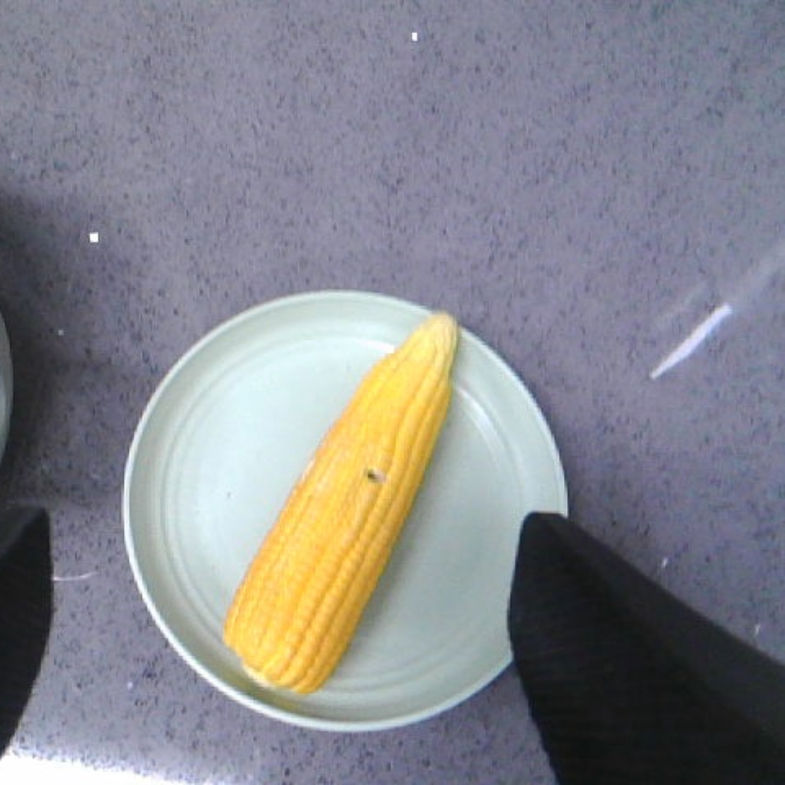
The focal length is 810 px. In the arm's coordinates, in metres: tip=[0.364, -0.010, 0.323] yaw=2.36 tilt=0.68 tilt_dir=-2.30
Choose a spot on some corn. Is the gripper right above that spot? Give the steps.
Corn: pixel (316, 568)
Where the gripper would land: (299, 604)
Offset right in the picture ≈ 0.006 m
Offset up in the picture ≈ 0.013 m
Picture right, in the arm's axes = (cos(yaw), sin(yaw)) = (cos(2.36), sin(2.36)) = (-0.710, 0.704)
Picture up, in the arm's axes = (-sin(yaw), cos(yaw)) = (-0.704, -0.710)
Move = offset right · picture right + offset up · picture up = 0.006 · (-0.710, 0.704) + 0.013 · (-0.704, -0.710) = (-0.013, -0.005) m
Goal = tip + move = (0.364, -0.010) + (-0.013, -0.005) = (0.351, -0.015) m
Distance to move = √((-0.013)² + (-0.005)²) = 0.014 m
Lined up (within 0.02 m)? 0.014 < 0.02, so yes
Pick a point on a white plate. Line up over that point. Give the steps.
White plate: pixel (229, 432)
Where the gripper would land: (299, 604)
Offset right in the picture ≈ -0.035 m
Offset up in the picture ≈ 0.079 m
Picture right, in the arm's axes = (cos(yaw), sin(yaw)) = (cos(2.36), sin(2.36)) = (-0.710, 0.704)
Picture up, in the arm's axes = (-sin(yaw), cos(yaw)) = (-0.704, -0.710)
Move = offset right · picture right + offset up · picture up = -0.035 · (-0.710, 0.704) + 0.079 · (-0.704, -0.710) = (-0.031, -0.081) m
Goal = tip + move = (0.364, -0.010) + (-0.031, -0.081) = (0.333, -0.091) m
Distance to move = √((-0.031)² + (-0.081)²) = 0.087 m
Already lined up (within 0.02 m)? 0.087 ≥ 0.02, so no
